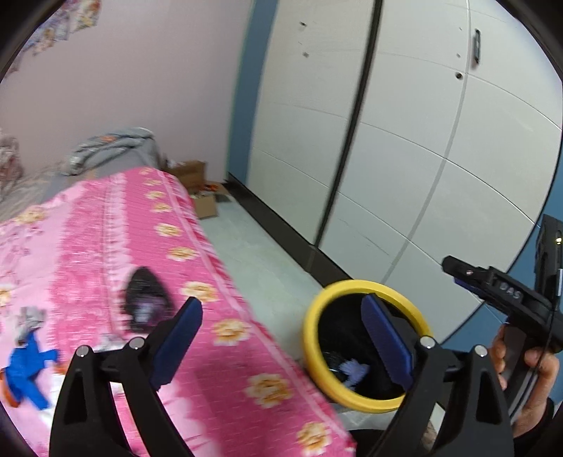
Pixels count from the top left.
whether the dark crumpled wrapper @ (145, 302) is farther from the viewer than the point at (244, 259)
no

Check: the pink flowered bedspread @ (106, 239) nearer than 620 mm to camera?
yes

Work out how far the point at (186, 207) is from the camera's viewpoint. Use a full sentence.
The point at (186, 207) is at a depth of 521 mm.

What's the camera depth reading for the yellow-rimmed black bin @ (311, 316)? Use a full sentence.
Looking through the camera, the yellow-rimmed black bin @ (311, 316) is about 338 mm away.

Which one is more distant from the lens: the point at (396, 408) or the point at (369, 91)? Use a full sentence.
Given the point at (396, 408) and the point at (369, 91), the farther one from the lens is the point at (369, 91).

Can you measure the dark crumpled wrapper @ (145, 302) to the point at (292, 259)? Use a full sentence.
Between the dark crumpled wrapper @ (145, 302) and the point at (292, 259), the distance is 1103 mm.

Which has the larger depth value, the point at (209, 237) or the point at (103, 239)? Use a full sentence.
Ranking the point at (209, 237) and the point at (103, 239) by depth, the farther comes out as the point at (209, 237).

